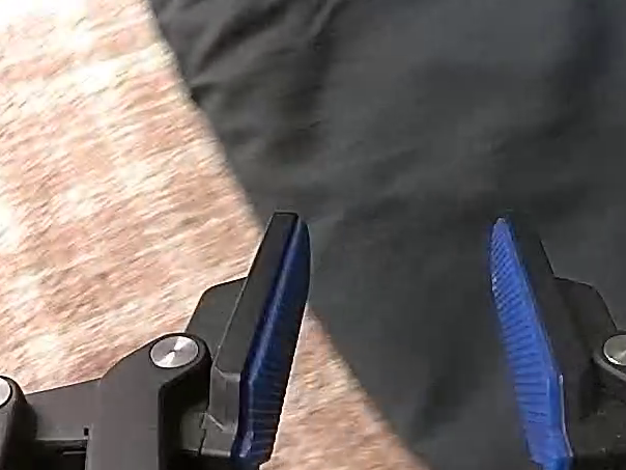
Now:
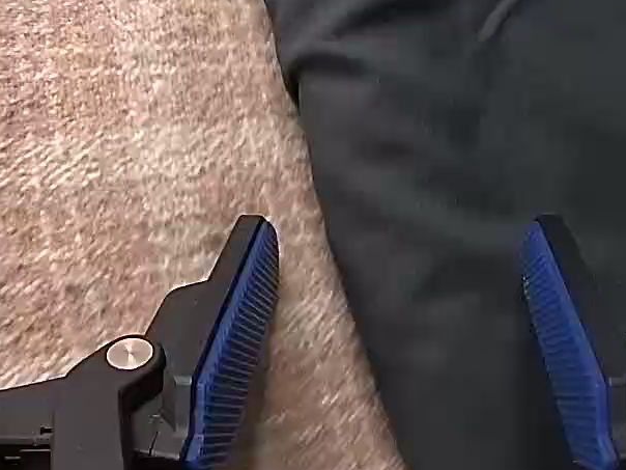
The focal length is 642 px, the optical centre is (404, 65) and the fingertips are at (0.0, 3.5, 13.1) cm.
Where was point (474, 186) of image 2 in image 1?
[325, 140]
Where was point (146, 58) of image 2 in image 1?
[118, 124]
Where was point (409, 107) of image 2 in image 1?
[248, 102]
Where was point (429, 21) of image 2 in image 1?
[263, 36]
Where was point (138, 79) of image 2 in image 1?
[116, 138]
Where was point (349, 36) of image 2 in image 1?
[207, 69]
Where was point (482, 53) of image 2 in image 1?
[314, 45]
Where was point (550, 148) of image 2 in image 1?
[398, 95]
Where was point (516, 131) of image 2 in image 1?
[357, 92]
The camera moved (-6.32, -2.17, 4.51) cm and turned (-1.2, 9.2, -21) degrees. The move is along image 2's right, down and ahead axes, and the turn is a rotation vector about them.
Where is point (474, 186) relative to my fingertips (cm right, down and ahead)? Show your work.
Match in image 1: (325, 140)
Lens distortion: small
Corrected for the turn = (325, 140) rotated by (1.2, -9.2, 21) degrees = (200, 76)
Disparity in x = 200 - 474 = -274 px
Pixels from centre = 200 - 404 = -204 px
Depth = (focal length * move right - pixels from centre * move ahead) / disparity = (642 * (-6.32) - (-204) * 4.51) / (-274) = (-4057.44 - (-920.04)) / (-274) = -3137.4 / (-274) = 11.5 cm
Right of the camera = (x - centre x) * depth / focal length = (474 - 404) * 11.5 / 642 = 1.3 cm
Down from the camera = (y - centre y) * depth / focal length = (186 - 65) * 11.5 / 642 = 2.2 cm
Offset = (right, down, depth) - fingertips = (1.3, 2.2, 11.5) - (0.0, 3.5, 13.1) = (1.3, -1.3, -1.6) cm
Between the fingers? maybe
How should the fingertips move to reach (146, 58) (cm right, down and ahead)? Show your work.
Match in image 1: (118, 124)
Lens distortion: too large to triangulate
Depth by eye ≈ 12.0 cm
Right of the camera ≈ -5.1 cm
Down from the camera ≈ -0.1 cm
Offset = (right, down, depth) - fingertips = (-5.1, -0.1, 12.0) - (0.0, 3.5, 13.1) = (-5.1, -3.6, -1.1) cm
Between the fingers? no
